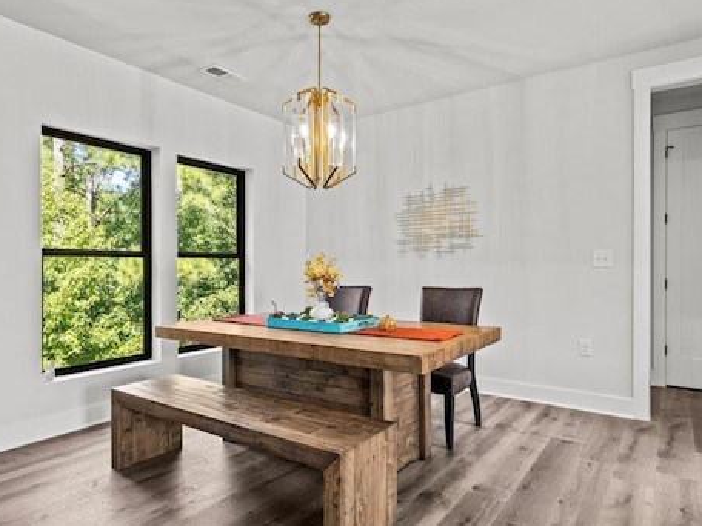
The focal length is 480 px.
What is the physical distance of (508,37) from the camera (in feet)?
10.8

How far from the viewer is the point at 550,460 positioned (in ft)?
9.03

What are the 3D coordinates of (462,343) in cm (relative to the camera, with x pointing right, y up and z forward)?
(53, -39, 232)

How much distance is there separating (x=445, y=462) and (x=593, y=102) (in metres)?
2.89

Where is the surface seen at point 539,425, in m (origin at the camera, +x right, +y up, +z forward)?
(1.31, -1.13, 3.36)

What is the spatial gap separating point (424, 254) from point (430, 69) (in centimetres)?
163

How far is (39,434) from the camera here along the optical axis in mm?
3075

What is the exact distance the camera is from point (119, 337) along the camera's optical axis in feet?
12.1

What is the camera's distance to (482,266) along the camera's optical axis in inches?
168

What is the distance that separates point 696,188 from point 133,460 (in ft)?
16.3

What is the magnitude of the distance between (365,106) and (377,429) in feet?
11.3

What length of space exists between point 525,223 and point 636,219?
803 millimetres

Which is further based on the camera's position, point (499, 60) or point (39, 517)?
point (499, 60)

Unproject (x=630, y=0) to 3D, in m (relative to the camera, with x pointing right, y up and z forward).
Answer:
(1.62, 1.52, 2.84)

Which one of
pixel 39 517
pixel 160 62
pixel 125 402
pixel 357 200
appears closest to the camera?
pixel 39 517

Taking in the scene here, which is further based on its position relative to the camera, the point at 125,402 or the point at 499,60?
the point at 499,60

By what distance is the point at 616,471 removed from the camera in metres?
2.61

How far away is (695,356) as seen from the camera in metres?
4.36

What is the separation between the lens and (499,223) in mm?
4178

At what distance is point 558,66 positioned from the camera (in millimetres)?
3785

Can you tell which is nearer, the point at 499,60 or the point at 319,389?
the point at 319,389

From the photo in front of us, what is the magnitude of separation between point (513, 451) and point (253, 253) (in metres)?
2.98

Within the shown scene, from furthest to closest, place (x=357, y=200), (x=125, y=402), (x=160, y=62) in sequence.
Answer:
(x=357, y=200) > (x=160, y=62) > (x=125, y=402)
